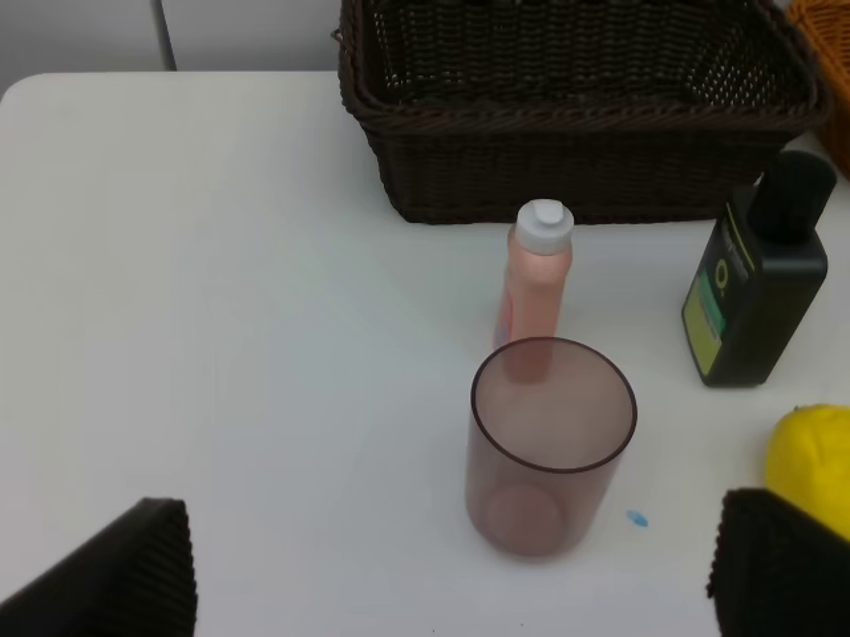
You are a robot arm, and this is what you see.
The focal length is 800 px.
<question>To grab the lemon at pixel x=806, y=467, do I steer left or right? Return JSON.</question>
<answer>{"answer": "right"}</answer>
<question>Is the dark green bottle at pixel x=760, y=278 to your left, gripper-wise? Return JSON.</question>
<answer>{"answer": false}</answer>
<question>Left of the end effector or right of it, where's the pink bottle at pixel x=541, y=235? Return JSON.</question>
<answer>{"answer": "right"}</answer>
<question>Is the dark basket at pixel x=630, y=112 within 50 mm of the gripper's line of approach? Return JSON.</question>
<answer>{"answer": false}</answer>
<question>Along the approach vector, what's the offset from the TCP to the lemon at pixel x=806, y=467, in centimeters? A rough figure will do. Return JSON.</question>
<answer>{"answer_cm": 22}</answer>
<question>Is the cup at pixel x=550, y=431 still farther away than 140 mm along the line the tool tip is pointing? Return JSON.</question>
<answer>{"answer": true}</answer>
